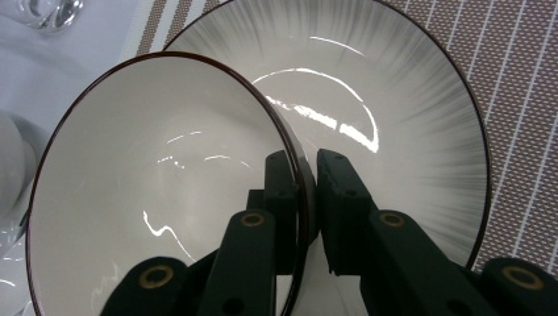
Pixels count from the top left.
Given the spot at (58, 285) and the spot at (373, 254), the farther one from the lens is the spot at (58, 285).
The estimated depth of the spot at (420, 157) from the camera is 13 cm.
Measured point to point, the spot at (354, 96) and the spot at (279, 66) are 5 cm apart.
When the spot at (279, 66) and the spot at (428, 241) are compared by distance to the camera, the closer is the spot at (428, 241).
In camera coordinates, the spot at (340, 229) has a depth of 7 cm.
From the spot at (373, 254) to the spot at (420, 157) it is 8 cm.
